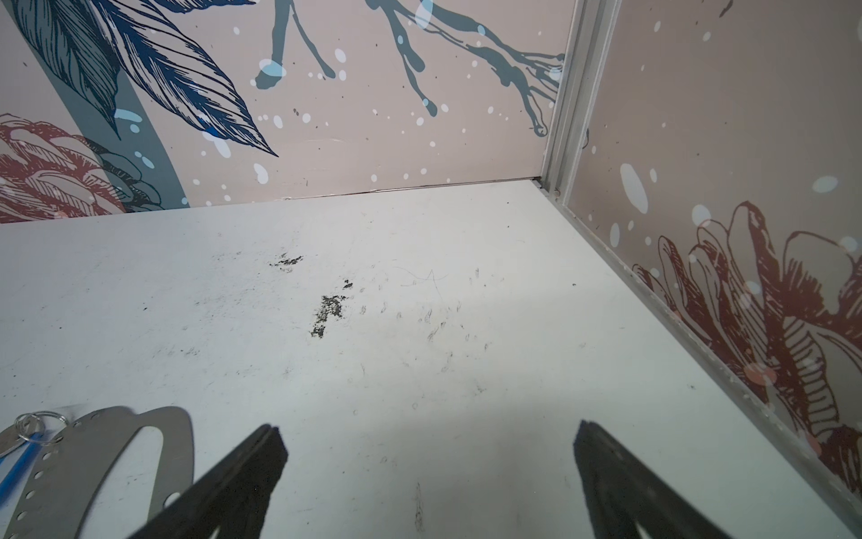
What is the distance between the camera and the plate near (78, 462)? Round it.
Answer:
It's roughly 7 inches from the lens.
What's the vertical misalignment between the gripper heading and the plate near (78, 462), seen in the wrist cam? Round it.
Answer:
A correction of 4 inches down.
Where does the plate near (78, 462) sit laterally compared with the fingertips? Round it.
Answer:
From here, 8 inches left.
